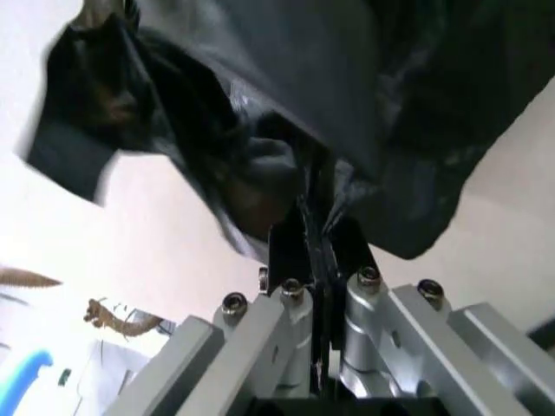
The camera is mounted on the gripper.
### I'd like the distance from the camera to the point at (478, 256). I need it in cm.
About 39.5 centimetres.

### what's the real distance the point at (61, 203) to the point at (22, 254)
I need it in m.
About 0.192 metres.

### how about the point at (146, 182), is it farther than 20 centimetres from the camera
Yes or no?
Yes.

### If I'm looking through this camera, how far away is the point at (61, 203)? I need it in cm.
About 45.4 centimetres.

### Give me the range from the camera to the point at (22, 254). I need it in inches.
About 21.6 inches.

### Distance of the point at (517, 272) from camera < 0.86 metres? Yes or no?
Yes.

